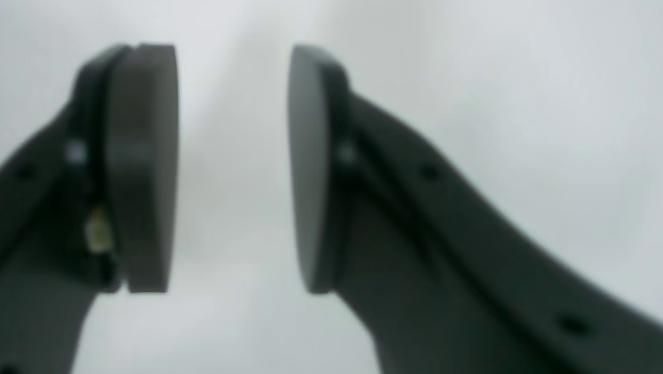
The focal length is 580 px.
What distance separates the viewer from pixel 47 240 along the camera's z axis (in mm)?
75

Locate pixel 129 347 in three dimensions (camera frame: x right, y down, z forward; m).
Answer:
(-0.073, 0.058, 0.208)

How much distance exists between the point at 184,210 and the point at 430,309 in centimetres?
16.0

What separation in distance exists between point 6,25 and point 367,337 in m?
0.195

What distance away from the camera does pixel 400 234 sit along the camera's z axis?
0.080 meters

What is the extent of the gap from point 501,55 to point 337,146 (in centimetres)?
17.4

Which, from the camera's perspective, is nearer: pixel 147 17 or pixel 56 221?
pixel 56 221

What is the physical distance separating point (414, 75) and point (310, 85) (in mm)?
142

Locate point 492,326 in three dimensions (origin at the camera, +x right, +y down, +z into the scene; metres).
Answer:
(0.015, 0.014, 0.064)

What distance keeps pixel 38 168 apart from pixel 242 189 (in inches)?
5.73

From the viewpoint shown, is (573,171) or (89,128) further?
(573,171)

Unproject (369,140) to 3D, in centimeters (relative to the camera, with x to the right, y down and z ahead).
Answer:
(0.5, -0.7, 9.0)

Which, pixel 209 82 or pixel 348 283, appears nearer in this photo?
pixel 348 283

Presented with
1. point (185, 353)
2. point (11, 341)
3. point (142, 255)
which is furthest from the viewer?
point (185, 353)

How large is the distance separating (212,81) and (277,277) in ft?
0.268

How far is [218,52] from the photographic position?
23.4 centimetres

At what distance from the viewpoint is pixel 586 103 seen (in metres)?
0.243

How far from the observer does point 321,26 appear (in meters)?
0.241

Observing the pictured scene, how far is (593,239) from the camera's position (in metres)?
0.231

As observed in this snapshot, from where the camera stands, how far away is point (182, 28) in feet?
0.772

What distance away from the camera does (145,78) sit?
89 mm

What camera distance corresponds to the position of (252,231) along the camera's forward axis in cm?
22.1

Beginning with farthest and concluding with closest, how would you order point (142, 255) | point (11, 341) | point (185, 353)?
point (185, 353), point (142, 255), point (11, 341)
